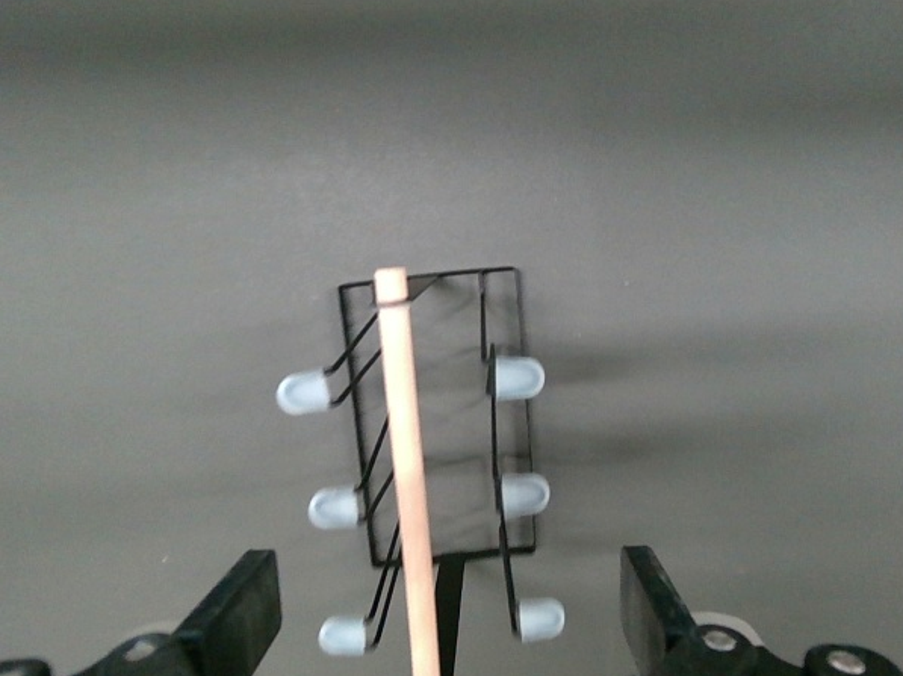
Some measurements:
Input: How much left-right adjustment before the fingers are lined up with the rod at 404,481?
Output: left 2.7 cm
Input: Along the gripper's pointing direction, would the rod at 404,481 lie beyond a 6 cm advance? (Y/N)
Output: Y
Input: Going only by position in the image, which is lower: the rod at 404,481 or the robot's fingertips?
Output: the robot's fingertips
